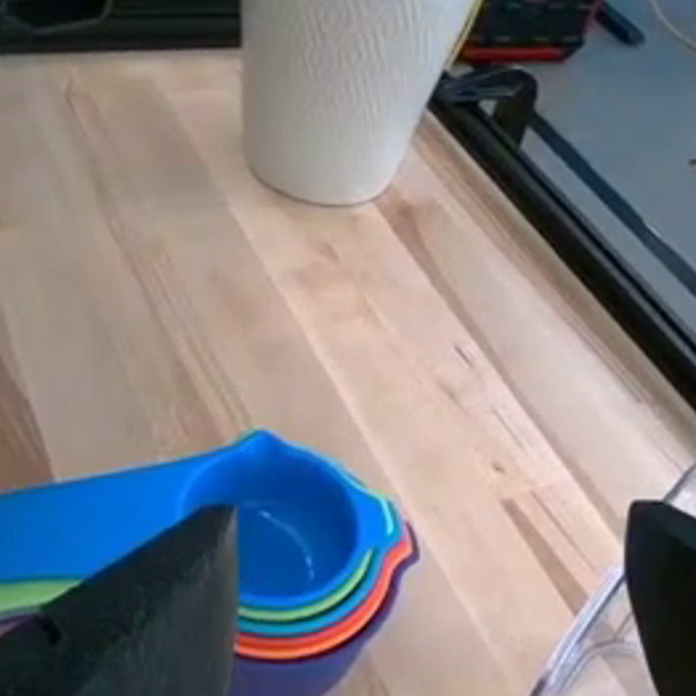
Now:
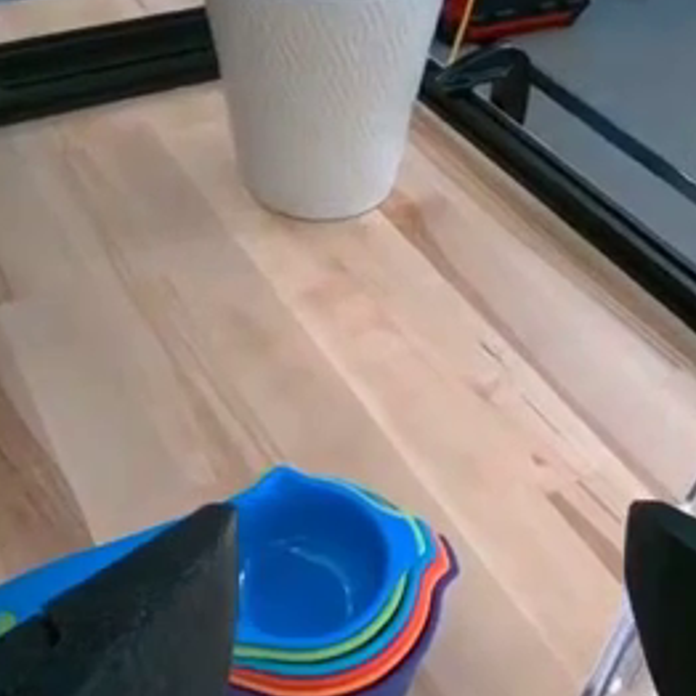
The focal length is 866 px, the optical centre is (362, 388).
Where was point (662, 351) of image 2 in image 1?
[626, 383]
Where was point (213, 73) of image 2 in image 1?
[233, 41]
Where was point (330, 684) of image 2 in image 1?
[279, 646]
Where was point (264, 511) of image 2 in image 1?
[242, 472]
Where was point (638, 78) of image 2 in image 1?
[619, 125]
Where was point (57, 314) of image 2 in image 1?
[42, 251]
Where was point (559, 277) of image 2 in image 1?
[537, 297]
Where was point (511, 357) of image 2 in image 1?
[483, 365]
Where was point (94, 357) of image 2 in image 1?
[75, 299]
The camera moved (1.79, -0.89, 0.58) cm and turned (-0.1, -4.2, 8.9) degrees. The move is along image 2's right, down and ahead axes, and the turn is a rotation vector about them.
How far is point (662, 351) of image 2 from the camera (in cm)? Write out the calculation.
In image 1: (626, 383)
Lens distortion: small
Without the rotation = (626, 383) rotated by (0.1, 4.2, -8.9) degrees = (693, 335)
Shift in x = 693 - 662 = 31 px
Pixels from centre = 693 - 362 = 331 px
Depth = (focal length × move right - pixels from centre × move ahead) / shift = (866 × 1.79 - 331 × 0.58) / 31 = (1550.14 - 191.98) / 31 = 1358.16 / 31 = 43.8 cm
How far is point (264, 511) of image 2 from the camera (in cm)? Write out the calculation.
In image 1: (242, 472)
Lens distortion: small
Without the rotation = (242, 472) rotated by (0.1, 4.2, -8.9) degrees = (320, 482)
Shift in x = 320 - 264 = 56 px
Pixels from centre = 320 - 362 = -42 px
Depth = (focal length × move right - pixels from centre × move ahead) / shift = (866 × 1.79 - (-42) × 0.58) / 56 = (1550.14 - (-24.36)) / 56 = 1574.5 / 56 = 28.1 cm
